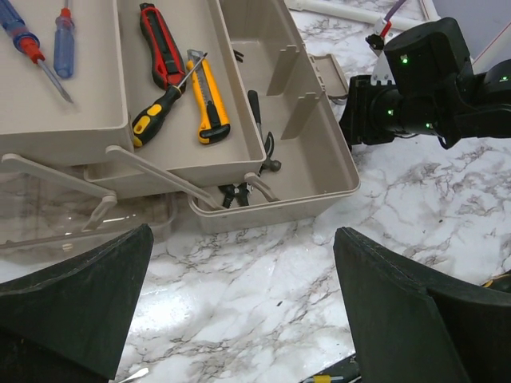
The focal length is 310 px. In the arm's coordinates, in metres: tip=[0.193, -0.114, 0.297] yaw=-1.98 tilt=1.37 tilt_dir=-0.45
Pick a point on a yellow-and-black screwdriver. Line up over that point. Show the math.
Yellow-and-black screwdriver: at (156, 116)
Going straight down, the gripper lands at: (216, 314)
Offset right in the image ≈ -0.083 m
Offset up in the image ≈ 0.181 m
Image right, in the arm's axes = (cos(yaw), sin(yaw)) = (cos(-1.98), sin(-1.98)) = (-0.398, -0.917)
Image up, in the arm's axes = (-sin(yaw), cos(yaw)) = (0.917, -0.398)
Move = offset right * image right + offset up * image up = -0.083 * (-0.398, -0.917) + 0.181 * (0.917, -0.398) = (0.199, 0.004) m
Target = tip + move = (0.193, -0.114) + (0.199, 0.004) = (0.392, -0.110) m
Distance to move = sqrt(0.199^2 + 0.004^2) = 0.199 m
Lined up before moving (within 0.02 m)? 0.199 >= 0.02, so no
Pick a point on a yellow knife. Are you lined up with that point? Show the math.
Yellow knife: at (208, 104)
Going straight down, the gripper lands at: (216, 314)
Offset right in the image ≈ -0.028 m
Offset up in the image ≈ 0.210 m
Image right, in the arm's axes = (cos(yaw), sin(yaw)) = (cos(-1.98), sin(-1.98)) = (-0.398, -0.917)
Image up, in the arm's axes = (-sin(yaw), cos(yaw)) = (0.917, -0.398)
Move = offset right * image right + offset up * image up = -0.028 * (-0.398, -0.917) + 0.210 * (0.917, -0.398) = (0.204, -0.058) m
Target = tip + move = (0.193, -0.114) + (0.204, -0.058) = (0.397, -0.172) m
Distance to move = sqrt(0.204^2 + (-0.058)^2) = 0.212 m
Lined up (within 0.02 m)? 0.212 >= 0.02, so no
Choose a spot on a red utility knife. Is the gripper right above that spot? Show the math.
Red utility knife: at (158, 44)
Going straight down, the gripper lands at: (216, 314)
Offset right in the image ≈ -0.098 m
Offset up in the image ≈ 0.301 m
Image right, in the arm's axes = (cos(yaw), sin(yaw)) = (cos(-1.98), sin(-1.98)) = (-0.398, -0.917)
Image up, in the arm's axes = (-sin(yaw), cos(yaw)) = (0.917, -0.398)
Move = offset right * image right + offset up * image up = -0.098 * (-0.398, -0.917) + 0.301 * (0.917, -0.398) = (0.315, -0.030) m
Target = tip + move = (0.193, -0.114) + (0.315, -0.030) = (0.508, -0.144) m
Distance to move = sqrt(0.315^2 + (-0.030)^2) = 0.316 m
Lined up (within 0.02 m)? 0.316 >= 0.02, so no
